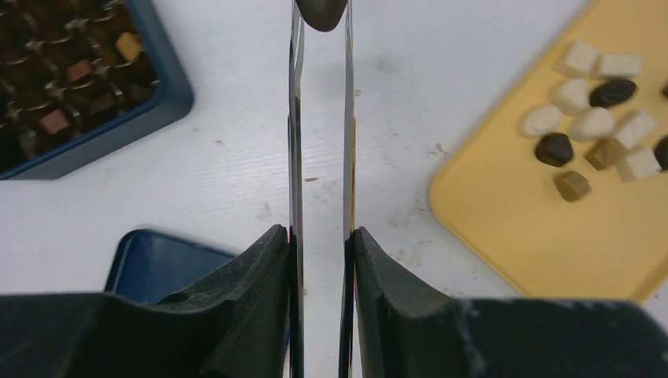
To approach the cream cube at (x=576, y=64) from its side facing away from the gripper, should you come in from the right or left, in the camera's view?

right

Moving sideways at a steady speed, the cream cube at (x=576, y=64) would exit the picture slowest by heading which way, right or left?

left

